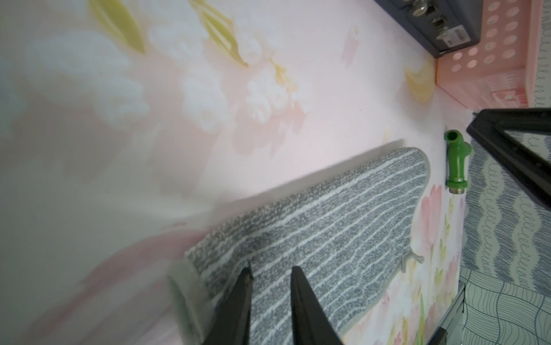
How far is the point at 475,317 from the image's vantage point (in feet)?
1.620

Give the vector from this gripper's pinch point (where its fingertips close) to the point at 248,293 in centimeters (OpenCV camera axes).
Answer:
(-1.0, 0.0, -1.2)

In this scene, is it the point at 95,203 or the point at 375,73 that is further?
the point at 375,73

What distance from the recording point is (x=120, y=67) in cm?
7.4

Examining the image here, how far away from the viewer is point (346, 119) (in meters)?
0.159

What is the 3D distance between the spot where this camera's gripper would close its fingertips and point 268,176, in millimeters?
51

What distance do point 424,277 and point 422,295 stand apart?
0.027 meters

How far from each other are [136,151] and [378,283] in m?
0.244

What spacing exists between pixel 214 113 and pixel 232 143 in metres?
0.017

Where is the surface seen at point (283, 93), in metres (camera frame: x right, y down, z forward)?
(0.007, -0.043, 0.120)

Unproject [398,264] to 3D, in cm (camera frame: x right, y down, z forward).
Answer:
(15.4, 11.0, 23.7)

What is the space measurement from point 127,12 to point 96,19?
0.011m

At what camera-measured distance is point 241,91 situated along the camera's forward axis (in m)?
0.104

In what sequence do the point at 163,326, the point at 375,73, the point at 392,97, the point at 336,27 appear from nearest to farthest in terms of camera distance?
the point at 163,326 → the point at 336,27 → the point at 375,73 → the point at 392,97

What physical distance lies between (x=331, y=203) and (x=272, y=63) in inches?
4.00

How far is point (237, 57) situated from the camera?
102 millimetres

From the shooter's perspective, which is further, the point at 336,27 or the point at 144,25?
the point at 336,27

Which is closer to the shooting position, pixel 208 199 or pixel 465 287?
pixel 208 199

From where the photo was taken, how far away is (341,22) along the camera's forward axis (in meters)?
0.149

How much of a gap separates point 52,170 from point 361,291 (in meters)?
0.226

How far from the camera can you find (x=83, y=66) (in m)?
0.068

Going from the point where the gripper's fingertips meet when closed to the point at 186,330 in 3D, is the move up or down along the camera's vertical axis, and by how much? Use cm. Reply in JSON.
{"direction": "down", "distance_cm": 2.3}

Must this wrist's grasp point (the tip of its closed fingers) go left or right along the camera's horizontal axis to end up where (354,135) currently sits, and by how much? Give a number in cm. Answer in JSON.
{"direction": "right", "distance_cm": 7.1}

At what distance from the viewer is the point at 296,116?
0.419 ft

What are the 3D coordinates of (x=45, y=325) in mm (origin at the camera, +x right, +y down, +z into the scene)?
(-78, 51, 67)

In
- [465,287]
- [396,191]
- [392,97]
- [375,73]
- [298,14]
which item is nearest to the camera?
[298,14]

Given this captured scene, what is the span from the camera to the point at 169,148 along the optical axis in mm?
86
